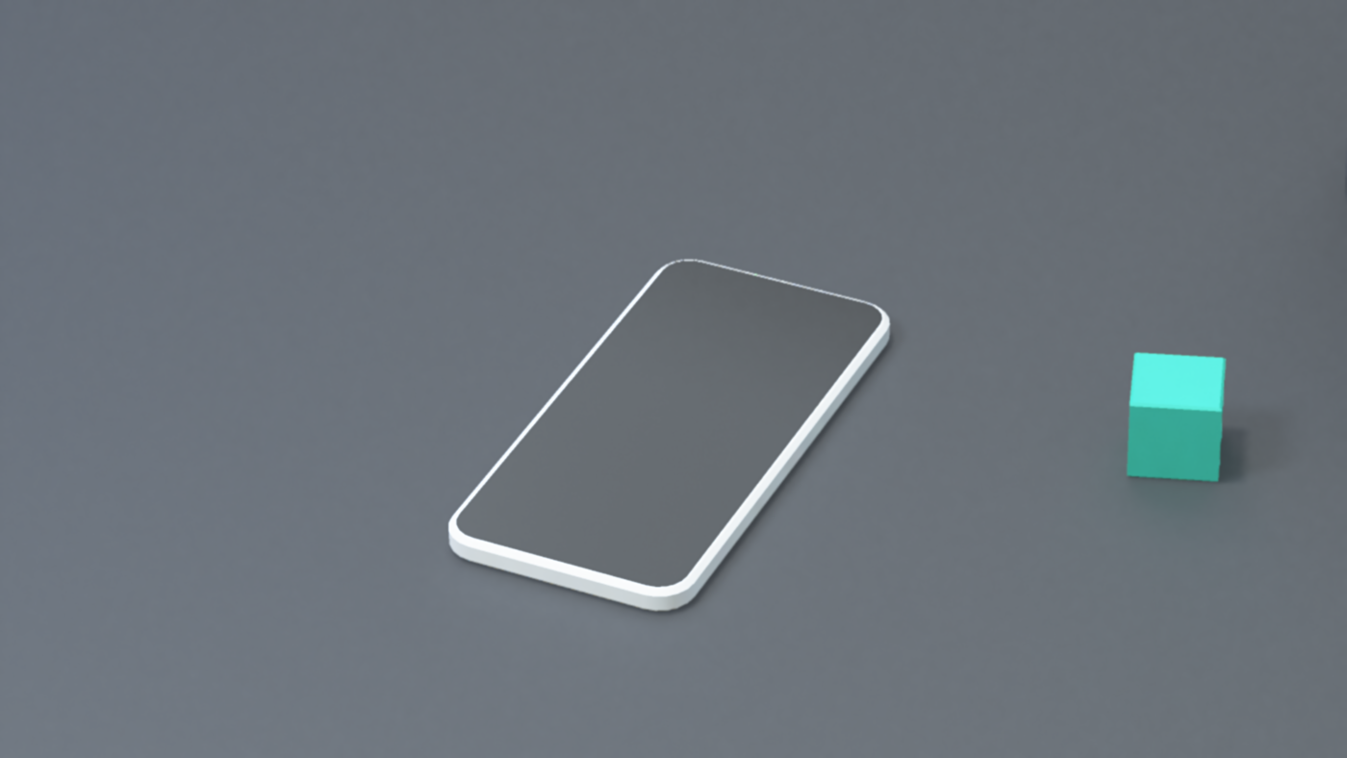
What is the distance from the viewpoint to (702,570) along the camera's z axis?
1537 mm

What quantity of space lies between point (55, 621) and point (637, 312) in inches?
8.49

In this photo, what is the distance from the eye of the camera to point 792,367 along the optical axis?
1616 mm

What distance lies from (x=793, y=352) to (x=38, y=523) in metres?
0.232

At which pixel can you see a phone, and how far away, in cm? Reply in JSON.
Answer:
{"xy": [670, 435], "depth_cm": 158.8}

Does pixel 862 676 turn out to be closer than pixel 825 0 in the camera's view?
Yes

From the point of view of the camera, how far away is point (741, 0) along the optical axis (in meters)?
1.805

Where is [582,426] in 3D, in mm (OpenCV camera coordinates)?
(-27, 14, 1593)

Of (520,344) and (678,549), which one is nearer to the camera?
(678,549)

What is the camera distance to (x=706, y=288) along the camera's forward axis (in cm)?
165.1

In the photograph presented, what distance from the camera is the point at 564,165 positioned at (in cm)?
172.3

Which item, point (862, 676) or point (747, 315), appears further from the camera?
point (747, 315)

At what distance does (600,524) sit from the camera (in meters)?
1.553

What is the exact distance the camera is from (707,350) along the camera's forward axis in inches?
63.92

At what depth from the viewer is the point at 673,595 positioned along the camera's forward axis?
152.9 cm

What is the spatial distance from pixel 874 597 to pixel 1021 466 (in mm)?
77

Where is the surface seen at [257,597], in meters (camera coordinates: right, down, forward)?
(-0.119, 0.062, 1.541)

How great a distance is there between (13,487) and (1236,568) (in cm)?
35.7
